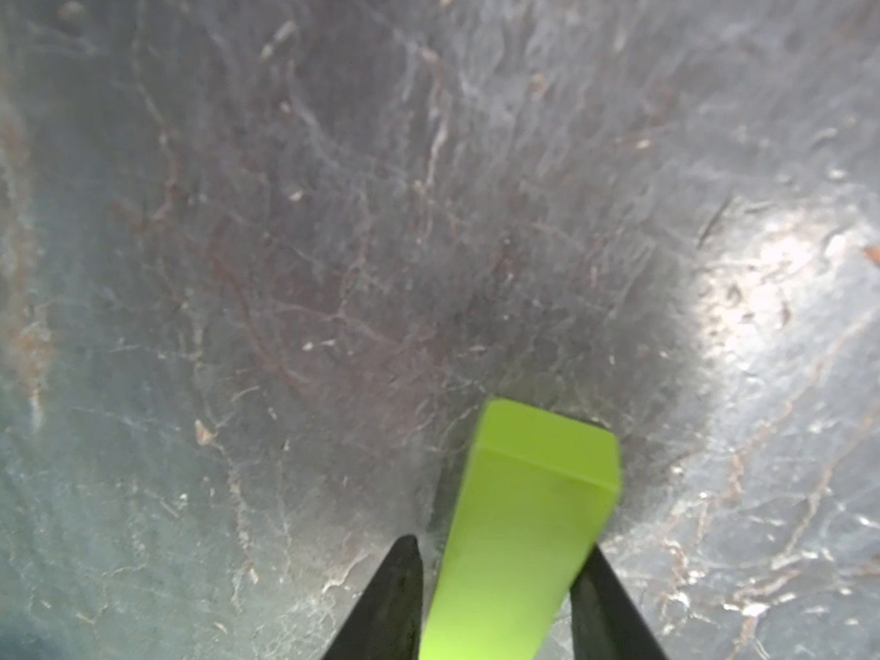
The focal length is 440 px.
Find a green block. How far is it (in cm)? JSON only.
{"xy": [540, 488], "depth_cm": 7.4}
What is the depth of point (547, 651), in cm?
12.0
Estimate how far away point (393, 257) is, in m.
0.075
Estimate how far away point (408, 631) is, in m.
0.082
